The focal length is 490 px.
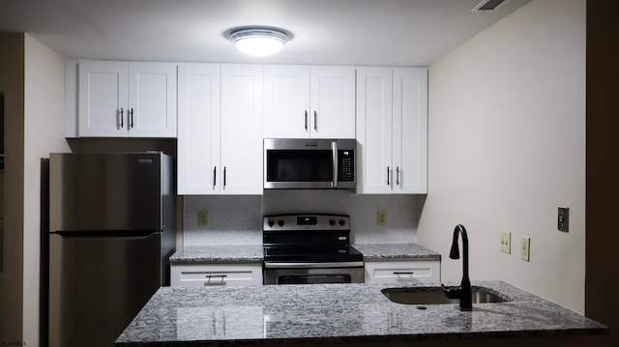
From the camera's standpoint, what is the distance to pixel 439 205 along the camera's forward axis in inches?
138

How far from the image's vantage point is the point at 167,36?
114 inches

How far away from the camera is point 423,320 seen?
1.84m

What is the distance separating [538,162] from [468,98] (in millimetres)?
848

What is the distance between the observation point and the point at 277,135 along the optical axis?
360 centimetres

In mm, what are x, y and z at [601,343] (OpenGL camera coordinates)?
(1156, -675, -1941)

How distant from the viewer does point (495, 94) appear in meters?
2.66

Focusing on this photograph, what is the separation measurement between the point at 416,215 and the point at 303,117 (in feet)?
4.16

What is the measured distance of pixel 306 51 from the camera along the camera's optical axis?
323 cm

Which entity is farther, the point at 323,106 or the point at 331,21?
the point at 323,106

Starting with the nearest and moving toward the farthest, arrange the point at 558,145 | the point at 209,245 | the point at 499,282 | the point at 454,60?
the point at 558,145, the point at 499,282, the point at 454,60, the point at 209,245

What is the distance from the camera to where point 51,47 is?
3205 millimetres

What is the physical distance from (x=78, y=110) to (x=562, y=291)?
319cm

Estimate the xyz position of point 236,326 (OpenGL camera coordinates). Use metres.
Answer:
(-0.26, -0.55, -1.75)

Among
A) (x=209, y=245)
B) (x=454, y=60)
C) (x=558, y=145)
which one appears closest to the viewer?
(x=558, y=145)

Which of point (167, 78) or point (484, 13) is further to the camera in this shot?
point (167, 78)

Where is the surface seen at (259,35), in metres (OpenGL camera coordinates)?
(-0.28, 0.77, -2.73)

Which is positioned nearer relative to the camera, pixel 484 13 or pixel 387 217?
pixel 484 13

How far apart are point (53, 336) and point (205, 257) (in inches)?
41.5

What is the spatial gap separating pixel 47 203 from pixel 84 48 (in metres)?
1.04

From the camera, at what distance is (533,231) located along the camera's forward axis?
2.31m

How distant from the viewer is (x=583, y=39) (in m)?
1.95

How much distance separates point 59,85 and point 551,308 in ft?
10.7
